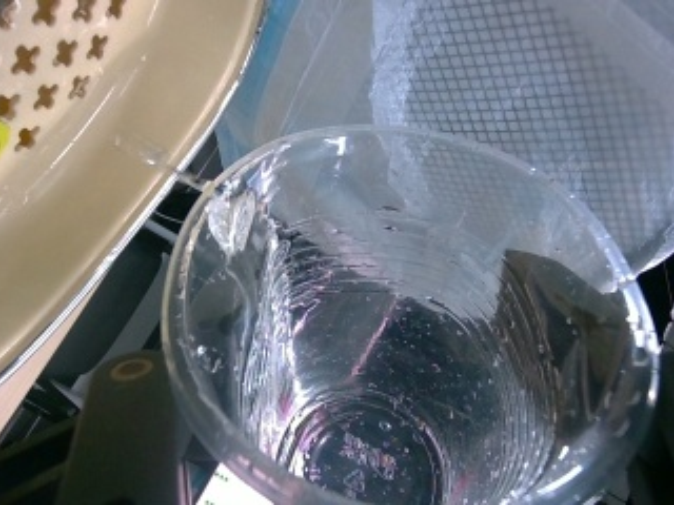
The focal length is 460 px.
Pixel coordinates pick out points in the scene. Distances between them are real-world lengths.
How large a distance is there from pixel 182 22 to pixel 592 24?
11.1 centimetres

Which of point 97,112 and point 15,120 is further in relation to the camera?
point 97,112

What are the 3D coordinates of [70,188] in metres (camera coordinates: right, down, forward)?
(-0.071, -0.017, 0.123)

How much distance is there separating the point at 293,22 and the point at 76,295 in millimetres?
97

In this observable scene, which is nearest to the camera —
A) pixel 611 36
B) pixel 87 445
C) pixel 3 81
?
pixel 87 445

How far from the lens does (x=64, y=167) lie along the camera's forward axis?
12.2cm

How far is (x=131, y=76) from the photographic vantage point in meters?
0.129

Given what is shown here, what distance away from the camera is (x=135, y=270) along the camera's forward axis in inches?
48.84

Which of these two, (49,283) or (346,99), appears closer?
(49,283)

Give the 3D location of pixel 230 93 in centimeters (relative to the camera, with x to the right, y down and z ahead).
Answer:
(-3.3, -4.9, 14.1)

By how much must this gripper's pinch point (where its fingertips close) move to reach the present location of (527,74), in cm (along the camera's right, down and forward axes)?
(4.3, -5.6, 1.4)

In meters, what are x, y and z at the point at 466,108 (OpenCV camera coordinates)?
(0.039, -0.043, 0.136)

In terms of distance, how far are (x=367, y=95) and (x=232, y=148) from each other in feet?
0.217

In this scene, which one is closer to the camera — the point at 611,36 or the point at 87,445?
the point at 87,445

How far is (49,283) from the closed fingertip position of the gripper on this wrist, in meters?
0.083

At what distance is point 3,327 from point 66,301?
0.014 m

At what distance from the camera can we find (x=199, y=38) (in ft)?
0.427

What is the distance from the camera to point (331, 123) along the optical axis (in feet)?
0.475

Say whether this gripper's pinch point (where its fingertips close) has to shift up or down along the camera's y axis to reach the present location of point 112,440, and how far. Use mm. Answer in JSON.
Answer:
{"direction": "down", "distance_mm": 17}

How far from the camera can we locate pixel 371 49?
0.131 meters

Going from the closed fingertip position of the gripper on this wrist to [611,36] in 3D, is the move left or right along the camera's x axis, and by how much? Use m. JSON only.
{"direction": "right", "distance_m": 0.061}

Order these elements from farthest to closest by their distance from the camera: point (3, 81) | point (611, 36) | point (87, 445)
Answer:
point (611, 36), point (3, 81), point (87, 445)

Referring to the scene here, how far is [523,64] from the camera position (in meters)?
0.125

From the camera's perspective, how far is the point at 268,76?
14.3cm

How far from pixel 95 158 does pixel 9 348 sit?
0.174 feet

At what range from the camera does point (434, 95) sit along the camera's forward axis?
0.446 ft

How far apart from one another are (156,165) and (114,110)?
0.72 inches
